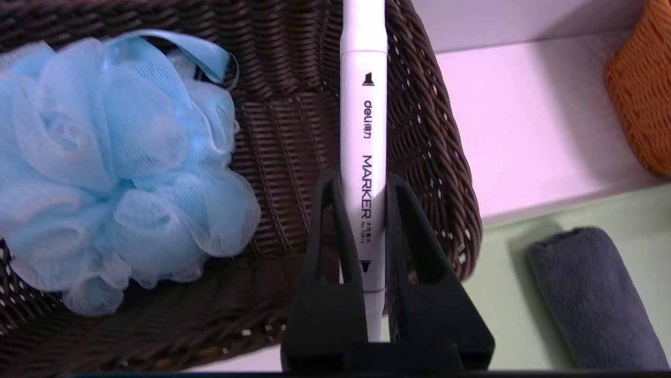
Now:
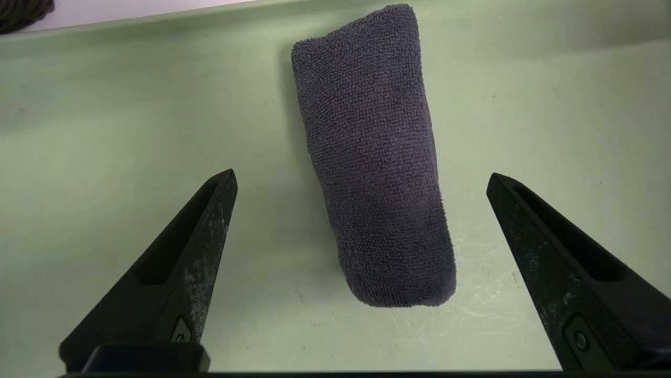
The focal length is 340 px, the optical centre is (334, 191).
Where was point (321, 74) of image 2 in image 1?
[566, 265]
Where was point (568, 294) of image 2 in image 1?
on the gripper
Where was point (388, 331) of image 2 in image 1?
out of view
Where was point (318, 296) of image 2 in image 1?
out of view
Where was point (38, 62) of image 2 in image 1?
hidden
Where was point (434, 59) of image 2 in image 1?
hidden
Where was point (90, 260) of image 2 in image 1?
out of view
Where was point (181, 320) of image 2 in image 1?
on the gripper
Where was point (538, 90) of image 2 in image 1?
[651, 251]
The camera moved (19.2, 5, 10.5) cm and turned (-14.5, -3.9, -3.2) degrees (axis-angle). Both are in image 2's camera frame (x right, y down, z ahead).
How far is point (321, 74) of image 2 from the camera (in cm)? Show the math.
Match in image 1: (566, 265)
Lens distortion: small
Without the rotation = (566, 265) rotated by (14.5, 3.9, 3.2) degrees = (592, 193)
Parallax in x = 592 - 321 = 271 px
Pixels from centre = 592 - 334 = 258 px
Depth = (focal length * move right - pixels from centre * move ahead) / parallax = (340 * 19.2 - 258 * 10.5) / 271 = (6528 - 2709) / 271 = 3819 / 271 = 14.1 cm
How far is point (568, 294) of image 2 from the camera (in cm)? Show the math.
Match in image 1: it moves with the camera, so can't triangulate
Depth: about 7.9 cm
